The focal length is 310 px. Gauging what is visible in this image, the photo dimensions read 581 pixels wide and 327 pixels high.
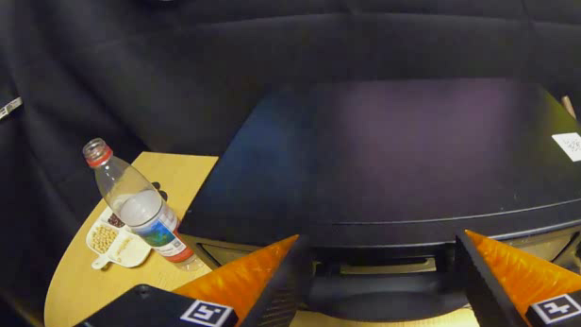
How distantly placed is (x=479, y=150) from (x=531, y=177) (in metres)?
0.05

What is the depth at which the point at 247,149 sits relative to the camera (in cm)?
25.9

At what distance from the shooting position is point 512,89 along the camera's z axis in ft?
0.84

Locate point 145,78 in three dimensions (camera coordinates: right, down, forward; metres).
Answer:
(-0.323, -0.181, 0.591)

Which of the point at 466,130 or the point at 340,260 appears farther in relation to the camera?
the point at 466,130

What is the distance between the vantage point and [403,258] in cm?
16.4

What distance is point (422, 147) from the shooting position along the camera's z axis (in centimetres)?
21.5

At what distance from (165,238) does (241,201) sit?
0.18 metres

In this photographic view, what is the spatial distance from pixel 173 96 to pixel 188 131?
3.86 inches

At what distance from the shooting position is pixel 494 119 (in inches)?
8.78

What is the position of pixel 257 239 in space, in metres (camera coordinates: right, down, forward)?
(-0.022, 0.052, 0.181)

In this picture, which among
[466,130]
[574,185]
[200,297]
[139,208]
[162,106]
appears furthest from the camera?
[162,106]

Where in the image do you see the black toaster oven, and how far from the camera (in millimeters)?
[415,155], 210 millimeters

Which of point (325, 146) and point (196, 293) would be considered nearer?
point (196, 293)

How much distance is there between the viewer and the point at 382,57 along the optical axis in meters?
0.49

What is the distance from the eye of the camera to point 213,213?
20.6 cm

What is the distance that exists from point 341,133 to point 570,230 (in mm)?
191

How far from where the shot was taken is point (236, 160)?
24.9 centimetres

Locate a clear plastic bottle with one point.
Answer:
[138, 200]
